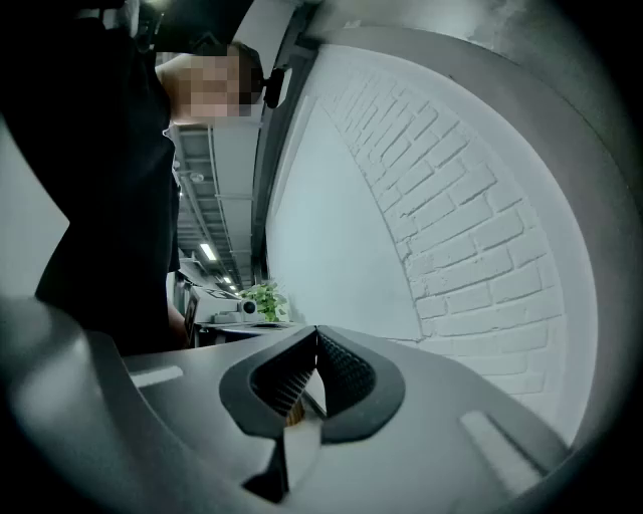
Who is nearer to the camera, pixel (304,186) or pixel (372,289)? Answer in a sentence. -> Of pixel (304,186) and pixel (372,289), the camera is closer to pixel (372,289).
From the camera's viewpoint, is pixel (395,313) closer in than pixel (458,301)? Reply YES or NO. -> NO
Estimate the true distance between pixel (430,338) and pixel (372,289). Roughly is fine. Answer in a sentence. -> The estimated distance from pixel (372,289) to pixel (430,338) is 0.28 meters.
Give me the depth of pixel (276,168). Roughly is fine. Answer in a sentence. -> Pixel (276,168) lies at roughly 1.94 meters from the camera.
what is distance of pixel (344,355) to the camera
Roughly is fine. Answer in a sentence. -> Seen from the camera, pixel (344,355) lies at a depth of 0.08 meters.
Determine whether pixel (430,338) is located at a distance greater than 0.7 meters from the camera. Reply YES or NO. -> NO
